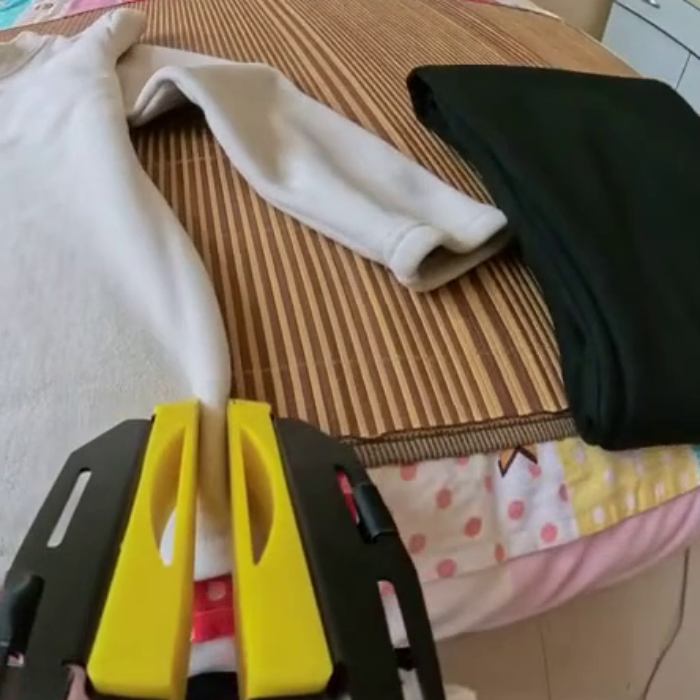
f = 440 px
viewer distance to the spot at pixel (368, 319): 11in
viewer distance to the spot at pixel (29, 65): 19in
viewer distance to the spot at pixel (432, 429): 10in
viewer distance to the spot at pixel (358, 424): 10in
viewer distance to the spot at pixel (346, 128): 16in
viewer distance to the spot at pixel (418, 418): 10in
